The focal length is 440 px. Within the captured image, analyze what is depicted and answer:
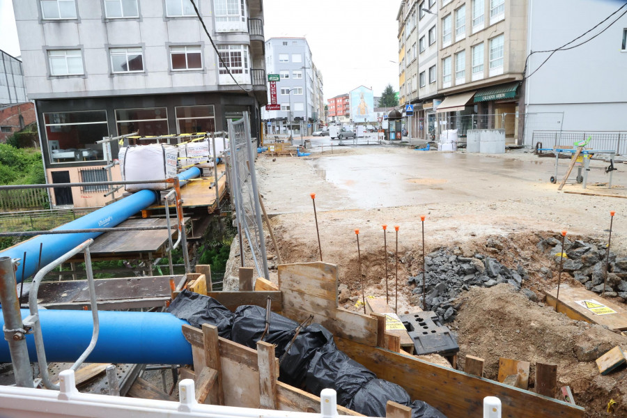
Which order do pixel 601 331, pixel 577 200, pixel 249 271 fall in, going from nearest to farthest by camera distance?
pixel 249 271 → pixel 601 331 → pixel 577 200

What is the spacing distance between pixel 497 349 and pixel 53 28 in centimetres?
2832

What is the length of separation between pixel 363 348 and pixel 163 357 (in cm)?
158

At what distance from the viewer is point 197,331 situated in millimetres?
3340

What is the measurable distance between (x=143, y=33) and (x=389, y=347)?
26753 millimetres

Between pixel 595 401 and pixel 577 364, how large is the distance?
22.7 inches

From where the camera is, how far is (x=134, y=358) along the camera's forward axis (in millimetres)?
3379

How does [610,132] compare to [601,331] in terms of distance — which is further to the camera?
[610,132]

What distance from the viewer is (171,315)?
3.56 meters

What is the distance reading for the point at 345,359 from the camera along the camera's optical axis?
3.29 m

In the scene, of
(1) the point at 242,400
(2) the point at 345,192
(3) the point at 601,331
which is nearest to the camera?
(1) the point at 242,400

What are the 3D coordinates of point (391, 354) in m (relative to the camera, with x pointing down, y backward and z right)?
(1.13, -3.44, 0.61)

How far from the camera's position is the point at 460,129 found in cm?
3903

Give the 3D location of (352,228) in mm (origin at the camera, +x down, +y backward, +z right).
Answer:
(445, -10273, 898)

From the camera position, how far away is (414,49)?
2143 inches

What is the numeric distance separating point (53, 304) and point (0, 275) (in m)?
2.65

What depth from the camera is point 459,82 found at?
125ft

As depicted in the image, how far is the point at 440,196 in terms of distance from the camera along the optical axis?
1416cm

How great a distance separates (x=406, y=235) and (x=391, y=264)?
1.32 m

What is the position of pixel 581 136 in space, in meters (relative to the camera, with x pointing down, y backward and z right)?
(-4.58, -27.83, 16.85)

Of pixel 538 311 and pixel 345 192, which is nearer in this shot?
pixel 538 311

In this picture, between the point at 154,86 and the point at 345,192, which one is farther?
the point at 154,86

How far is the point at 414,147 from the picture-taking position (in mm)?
39969
